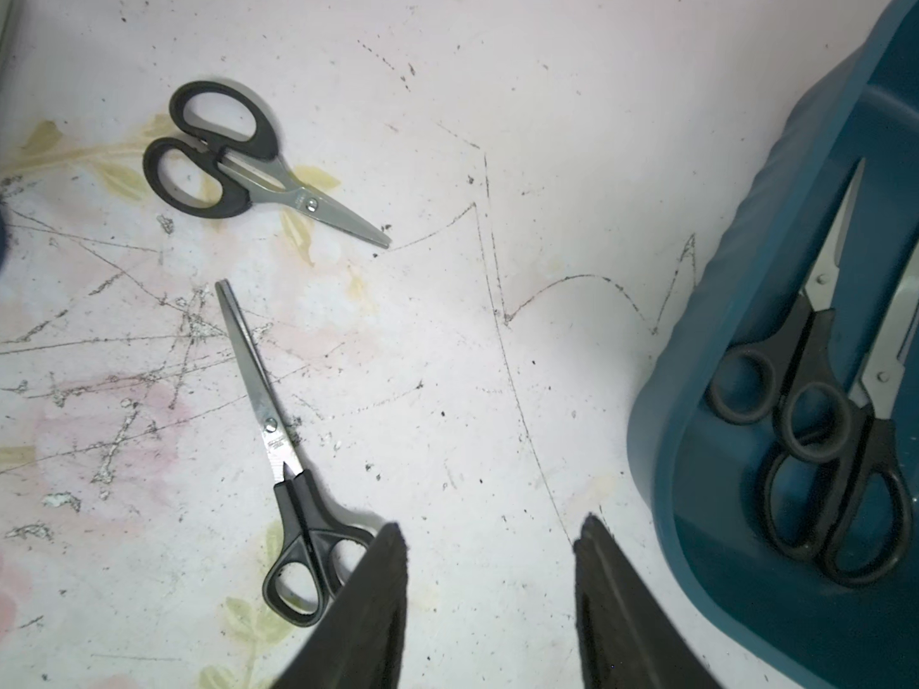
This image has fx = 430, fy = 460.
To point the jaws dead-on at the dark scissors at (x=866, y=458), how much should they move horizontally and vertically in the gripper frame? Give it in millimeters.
It's 172 mm to the right and 59 mm down.

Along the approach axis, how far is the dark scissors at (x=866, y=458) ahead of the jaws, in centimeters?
Around 8.3 cm to go.

